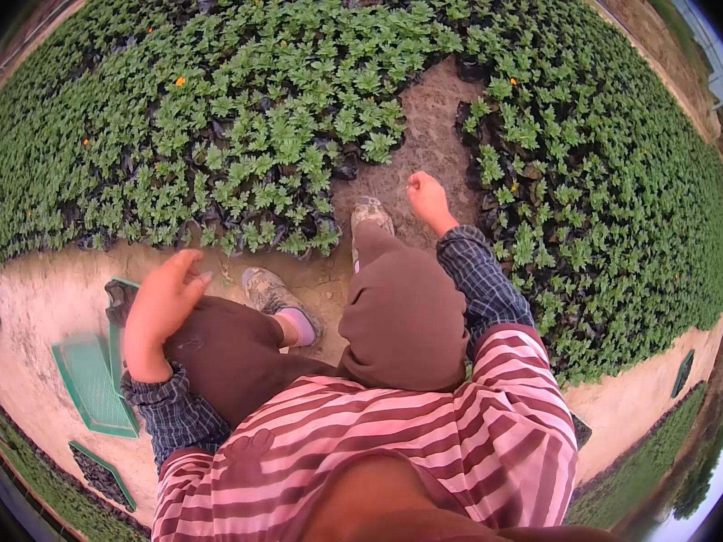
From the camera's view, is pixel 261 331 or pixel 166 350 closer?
pixel 166 350

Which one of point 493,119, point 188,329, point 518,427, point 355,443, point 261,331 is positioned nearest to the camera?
point 518,427

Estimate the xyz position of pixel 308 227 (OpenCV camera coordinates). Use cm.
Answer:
(-12.4, -10.1, 64.1)

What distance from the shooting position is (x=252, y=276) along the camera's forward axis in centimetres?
65.5

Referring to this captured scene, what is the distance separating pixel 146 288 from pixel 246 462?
0.716ft

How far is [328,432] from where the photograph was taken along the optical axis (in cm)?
23.4

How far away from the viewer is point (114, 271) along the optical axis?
2.092 ft

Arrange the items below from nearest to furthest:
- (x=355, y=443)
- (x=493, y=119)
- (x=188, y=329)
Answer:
(x=355, y=443)
(x=188, y=329)
(x=493, y=119)

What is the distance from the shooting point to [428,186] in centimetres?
51.6

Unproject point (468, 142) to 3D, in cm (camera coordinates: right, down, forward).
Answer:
(29.6, -35.4, 67.0)

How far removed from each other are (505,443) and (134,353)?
368 millimetres

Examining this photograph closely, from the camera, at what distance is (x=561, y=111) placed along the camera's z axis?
0.69 metres

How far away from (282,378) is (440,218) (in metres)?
0.39

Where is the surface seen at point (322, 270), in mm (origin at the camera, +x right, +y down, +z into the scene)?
(-100, 0, 705)

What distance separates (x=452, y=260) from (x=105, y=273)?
102.3 cm

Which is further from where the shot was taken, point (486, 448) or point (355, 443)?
point (355, 443)

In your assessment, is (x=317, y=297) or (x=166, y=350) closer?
(x=166, y=350)

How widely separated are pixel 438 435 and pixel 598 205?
948 millimetres

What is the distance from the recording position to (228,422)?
33.5cm

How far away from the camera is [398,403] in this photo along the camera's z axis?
0.27 meters

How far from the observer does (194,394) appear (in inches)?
11.67

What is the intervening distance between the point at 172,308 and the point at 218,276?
0.45 meters

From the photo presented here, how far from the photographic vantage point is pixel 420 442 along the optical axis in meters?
0.21
